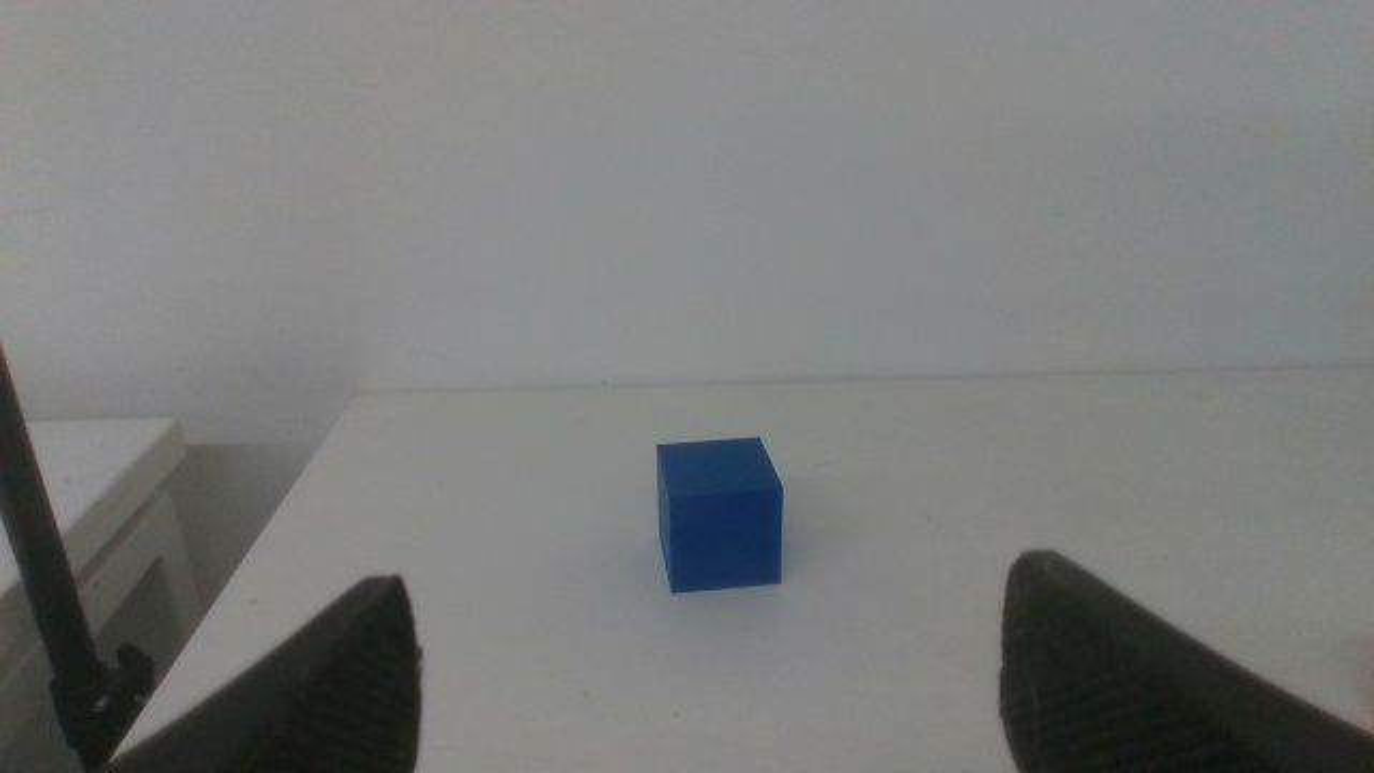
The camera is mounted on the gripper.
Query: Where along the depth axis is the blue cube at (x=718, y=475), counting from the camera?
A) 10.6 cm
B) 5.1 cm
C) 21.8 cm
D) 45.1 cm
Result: D) 45.1 cm
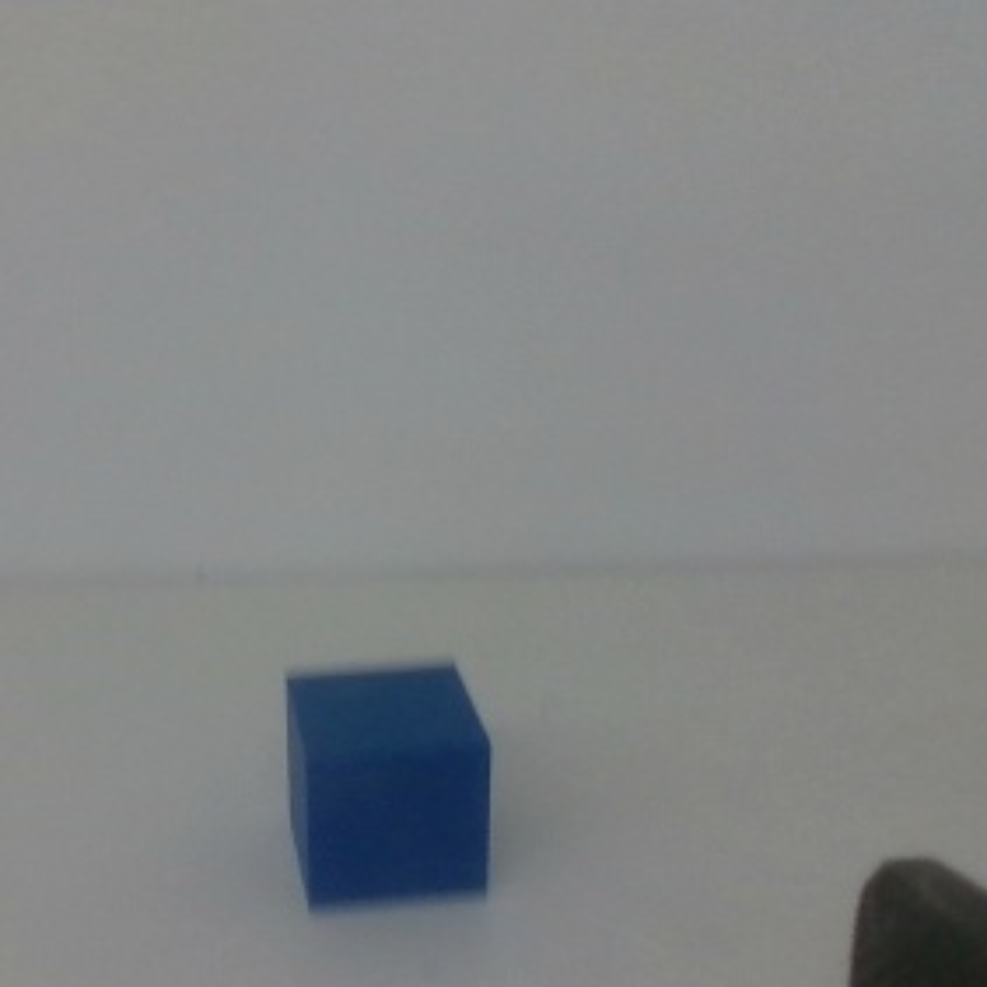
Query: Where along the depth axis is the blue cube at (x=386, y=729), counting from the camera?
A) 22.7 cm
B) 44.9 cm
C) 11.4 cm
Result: B) 44.9 cm
